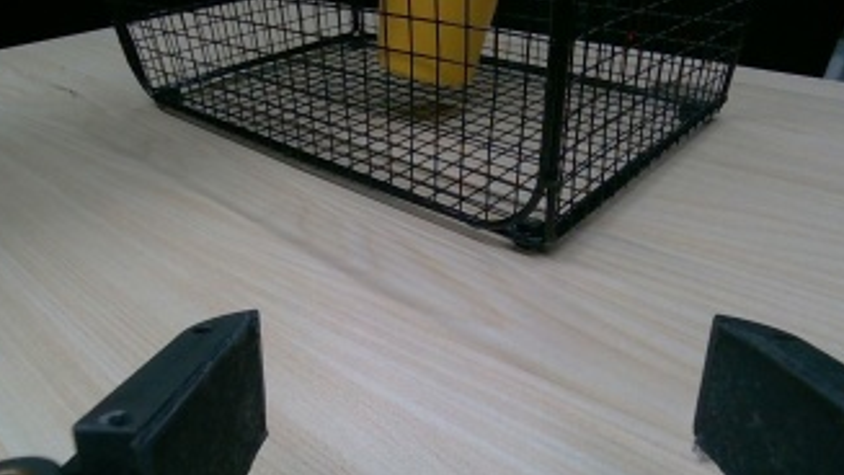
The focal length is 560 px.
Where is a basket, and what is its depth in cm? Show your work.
Location: (447, 151)
Opposite edges: (194, 118), (708, 118)
Apparent size = 708 - 194 = 514 px
True size ≈ 31.3 cm
Depth = focal length · true size / apparent size = 560 · 31.3 / 514 = 34.1 cm
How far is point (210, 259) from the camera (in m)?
0.24
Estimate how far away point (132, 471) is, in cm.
6.1
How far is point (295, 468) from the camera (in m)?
0.16
